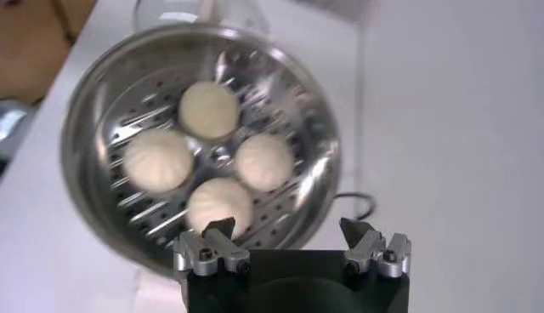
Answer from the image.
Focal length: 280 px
Looking through the camera, the surface at 207,253 is about 14.6 cm away.
Subtracting the depth of the surface at 409,207 from that of the surface at 478,144 gives 12.9 cm.
The distance from the camera to the surface at 164,171 is 30.9 cm.
The distance separating the surface at 207,253 and the surface at 478,144 is roughly 83.4 cm.
The surface at 425,301 sits 54.6 cm from the camera.
Relative to the camera, the surface at 389,122 sits at a depth of 66.9 cm.
